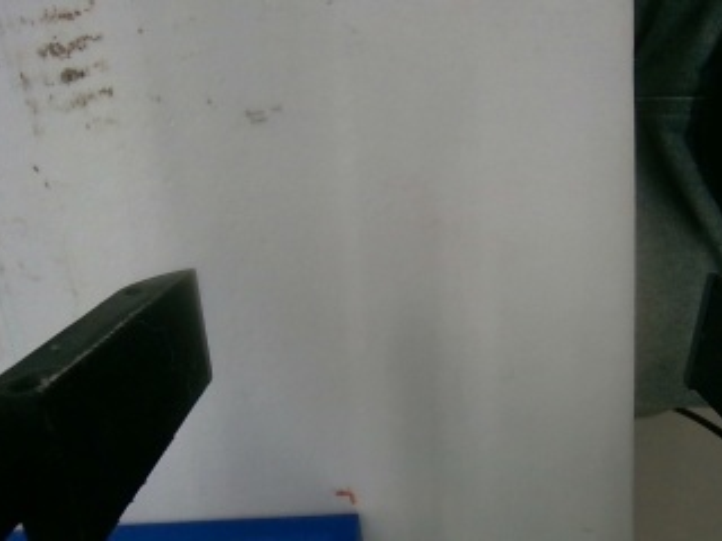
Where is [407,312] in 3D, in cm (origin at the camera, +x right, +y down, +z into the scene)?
(2.2, 2.0, 22.8)

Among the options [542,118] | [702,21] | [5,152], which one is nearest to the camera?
[542,118]

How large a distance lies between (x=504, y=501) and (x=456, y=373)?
0.244 feet

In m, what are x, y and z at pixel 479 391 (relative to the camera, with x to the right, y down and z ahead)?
(0.057, 0.058, 0.233)

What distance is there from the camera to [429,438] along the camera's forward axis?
0.787 feet

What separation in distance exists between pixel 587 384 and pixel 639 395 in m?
0.134

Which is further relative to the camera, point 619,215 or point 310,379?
point 310,379

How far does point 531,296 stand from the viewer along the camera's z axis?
22.1 cm

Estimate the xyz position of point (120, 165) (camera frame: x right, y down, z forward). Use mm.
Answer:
(-107, -47, 227)

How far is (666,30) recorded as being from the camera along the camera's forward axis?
0.915ft

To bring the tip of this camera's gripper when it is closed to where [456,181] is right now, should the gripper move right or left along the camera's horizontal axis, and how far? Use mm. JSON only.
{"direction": "right", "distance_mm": 24}

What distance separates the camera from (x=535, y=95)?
20.4 cm

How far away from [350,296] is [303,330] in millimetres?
28

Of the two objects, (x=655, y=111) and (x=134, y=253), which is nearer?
(x=134, y=253)

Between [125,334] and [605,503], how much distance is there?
0.253 meters

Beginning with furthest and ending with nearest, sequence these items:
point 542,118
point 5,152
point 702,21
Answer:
point 702,21, point 5,152, point 542,118

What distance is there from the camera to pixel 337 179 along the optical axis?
0.219m

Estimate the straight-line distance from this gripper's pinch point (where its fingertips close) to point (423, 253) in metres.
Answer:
0.112

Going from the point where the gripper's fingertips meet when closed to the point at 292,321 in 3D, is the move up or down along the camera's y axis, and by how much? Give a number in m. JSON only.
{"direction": "down", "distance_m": 0.022}

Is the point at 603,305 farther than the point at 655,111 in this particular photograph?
No

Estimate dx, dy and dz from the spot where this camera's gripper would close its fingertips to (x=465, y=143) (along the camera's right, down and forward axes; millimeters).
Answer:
(28, -58, 100)

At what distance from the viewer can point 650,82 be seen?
0.292 m

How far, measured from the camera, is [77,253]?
236 mm

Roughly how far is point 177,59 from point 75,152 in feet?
0.205

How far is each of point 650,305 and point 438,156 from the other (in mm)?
196

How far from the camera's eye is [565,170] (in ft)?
0.686

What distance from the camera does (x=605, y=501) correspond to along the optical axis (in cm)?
23.8
